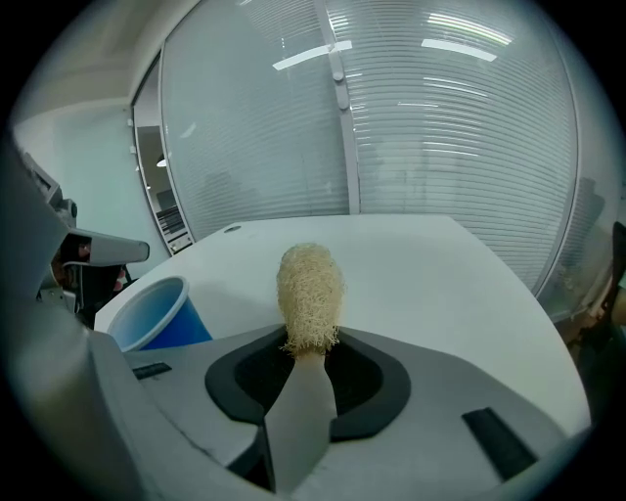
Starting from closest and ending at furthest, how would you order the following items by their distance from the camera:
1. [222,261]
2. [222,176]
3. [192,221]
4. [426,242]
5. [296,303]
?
[296,303] → [426,242] → [222,261] → [222,176] → [192,221]

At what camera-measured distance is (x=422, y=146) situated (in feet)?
1.00

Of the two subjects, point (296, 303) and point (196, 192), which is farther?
point (196, 192)

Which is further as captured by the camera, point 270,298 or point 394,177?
point 394,177

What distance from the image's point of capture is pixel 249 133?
44.1cm

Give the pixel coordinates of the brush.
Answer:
(309, 293)

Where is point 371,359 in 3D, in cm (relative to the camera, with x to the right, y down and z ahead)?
(2.7, 5.1, 5.7)

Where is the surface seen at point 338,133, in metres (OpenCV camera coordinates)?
(0.077, -0.347, 0.370)

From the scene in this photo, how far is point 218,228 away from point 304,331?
84.6 centimetres

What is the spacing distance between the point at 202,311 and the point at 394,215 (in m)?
0.46

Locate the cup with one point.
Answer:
(151,314)

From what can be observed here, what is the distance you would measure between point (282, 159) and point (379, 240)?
42.6cm

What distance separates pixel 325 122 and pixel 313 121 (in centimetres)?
3.8

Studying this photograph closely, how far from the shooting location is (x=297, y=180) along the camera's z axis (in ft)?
1.59

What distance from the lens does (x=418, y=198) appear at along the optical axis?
0.38 meters

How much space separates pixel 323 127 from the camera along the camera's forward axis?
374 millimetres

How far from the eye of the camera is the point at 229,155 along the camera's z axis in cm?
50.7

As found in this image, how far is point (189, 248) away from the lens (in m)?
0.41

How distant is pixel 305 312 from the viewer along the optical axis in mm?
91
